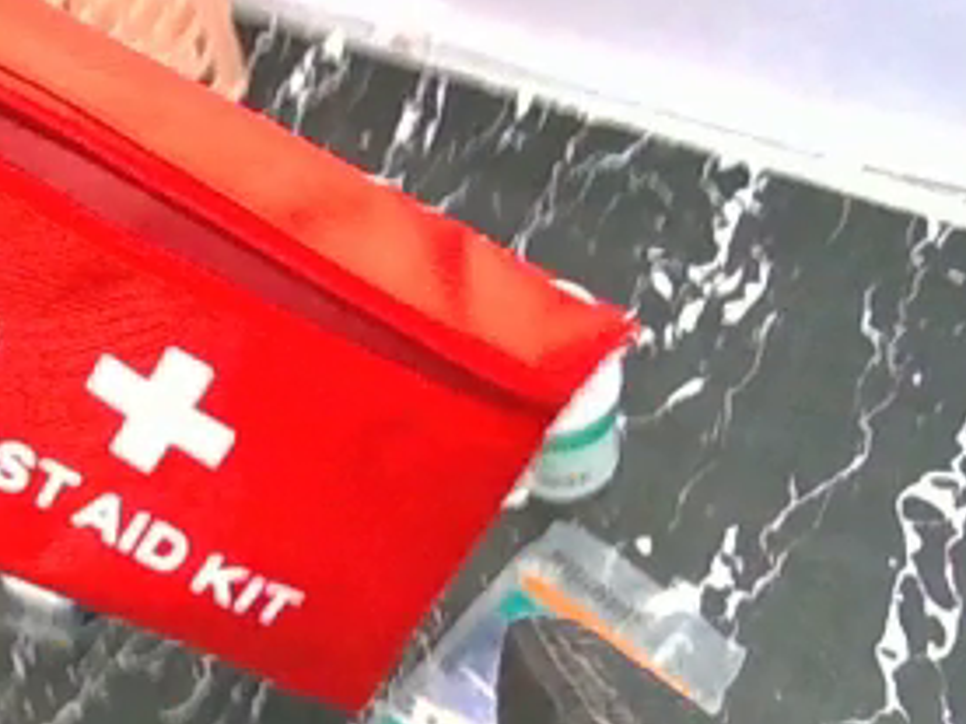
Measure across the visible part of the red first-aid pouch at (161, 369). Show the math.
Real size ≈ 12.9 cm
Edge pixels: (69, 591), (266, 120)
Apparent size = √((266 - 69)² + (591 - 120)²) = 511 px
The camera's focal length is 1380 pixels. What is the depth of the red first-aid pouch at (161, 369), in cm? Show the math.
Depth = focal length × real size / apparent size = 1380 × 12.9 / 511 = 34.8 cm
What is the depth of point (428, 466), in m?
0.335
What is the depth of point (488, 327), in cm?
31.7
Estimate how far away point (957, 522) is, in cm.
52.4
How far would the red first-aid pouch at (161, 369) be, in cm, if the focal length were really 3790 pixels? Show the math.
Depth = focal length × real size / apparent size = 3790 × 12.9 / 511 = 95.7 cm
